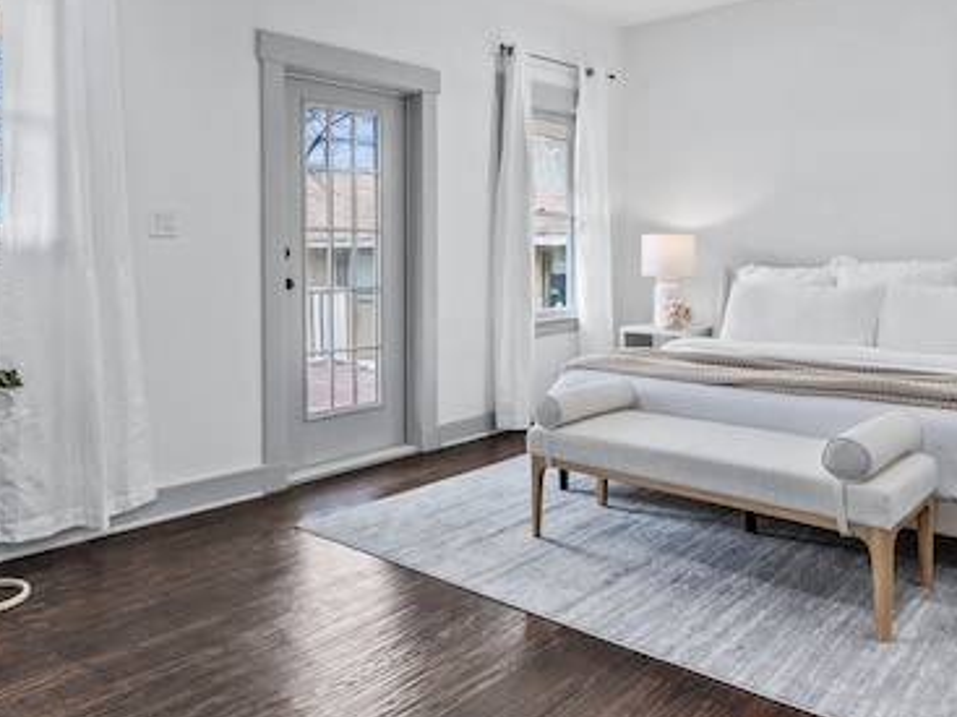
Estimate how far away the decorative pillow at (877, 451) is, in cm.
243.4
